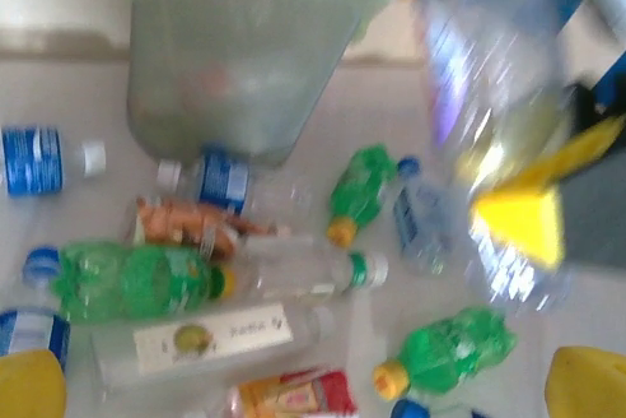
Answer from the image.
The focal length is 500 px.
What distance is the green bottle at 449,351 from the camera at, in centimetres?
In camera coordinates, the green bottle at 449,351 has a depth of 44.5 centimetres.

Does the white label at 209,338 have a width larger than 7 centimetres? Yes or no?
no

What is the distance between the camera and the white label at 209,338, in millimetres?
Relative to the camera, the white label at 209,338 sits at a depth of 382 millimetres.

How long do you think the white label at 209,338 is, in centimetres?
The estimate for the length of the white label at 209,338 is 12.1 centimetres.

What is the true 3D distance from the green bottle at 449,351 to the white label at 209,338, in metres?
The distance separating the green bottle at 449,351 and the white label at 209,338 is roughly 0.215 metres.

